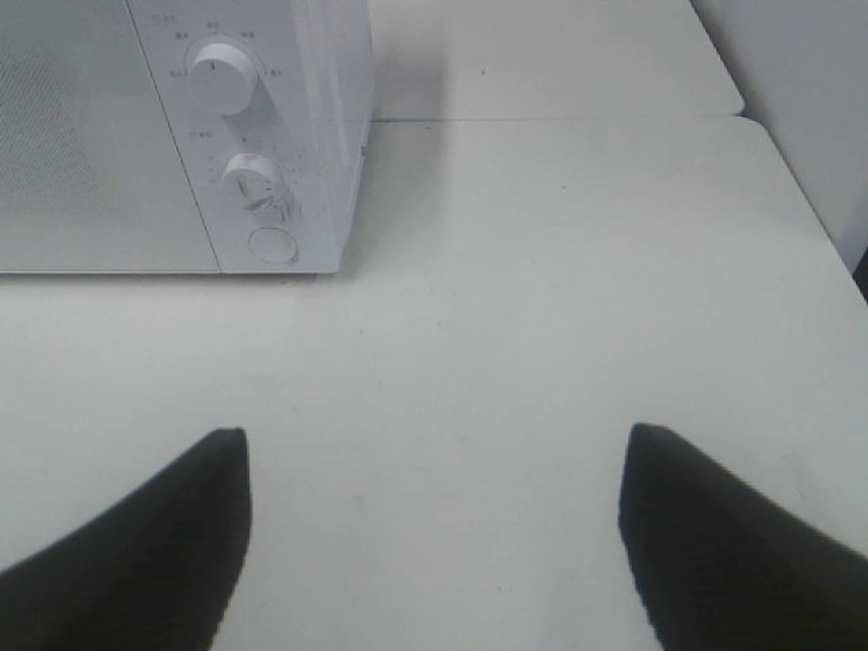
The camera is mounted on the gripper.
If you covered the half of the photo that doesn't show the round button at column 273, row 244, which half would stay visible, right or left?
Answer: Left
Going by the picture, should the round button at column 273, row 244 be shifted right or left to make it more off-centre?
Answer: Left
